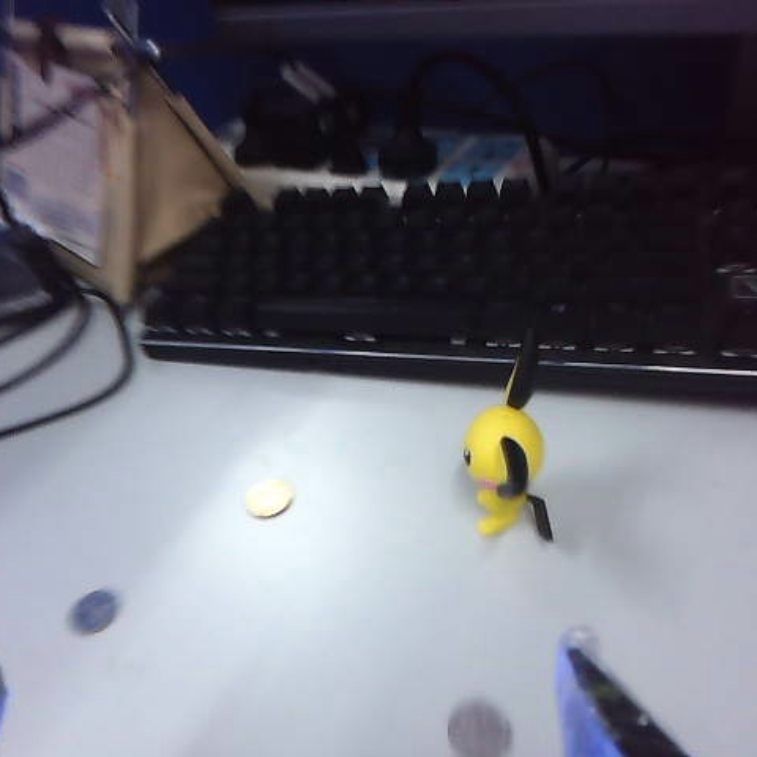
(1) whats the distance gripper tips -> the brassy coin
Solution: 21.7 cm
(2) Along the gripper's pointing direction, would the yellow doll lie beyond a 7.6 cm advance? Yes or no?
Solution: yes
(3) what sideways move puts the gripper in line with the yellow doll?
Solution: right 6.1 cm
